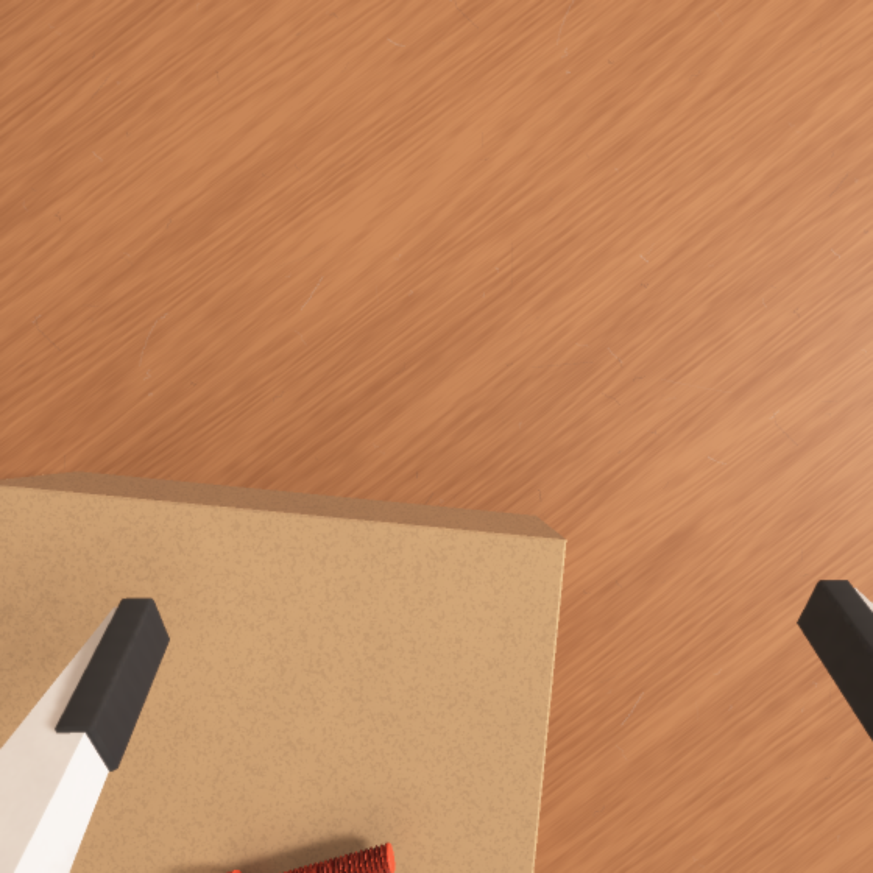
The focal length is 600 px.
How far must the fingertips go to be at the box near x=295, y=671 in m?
0.106 m.
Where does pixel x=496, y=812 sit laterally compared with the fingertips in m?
Right: 0.010 m.
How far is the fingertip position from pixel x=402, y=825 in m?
0.124 m.
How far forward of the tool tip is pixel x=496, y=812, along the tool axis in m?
0.019 m.
